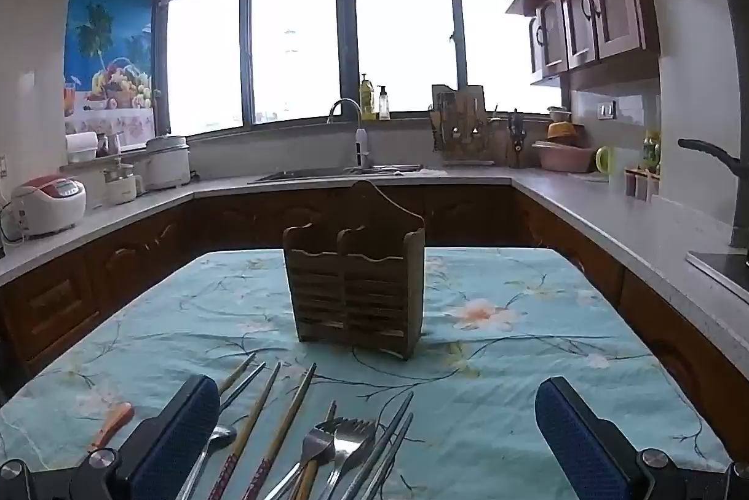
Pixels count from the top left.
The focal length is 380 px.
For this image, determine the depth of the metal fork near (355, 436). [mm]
About 283 mm.

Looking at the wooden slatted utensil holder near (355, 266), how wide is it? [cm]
About 14.6 cm.

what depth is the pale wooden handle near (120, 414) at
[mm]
About 285 mm.

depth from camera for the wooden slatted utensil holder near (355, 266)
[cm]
About 37.5 cm.

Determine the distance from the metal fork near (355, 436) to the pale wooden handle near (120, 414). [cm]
About 23.1 cm.

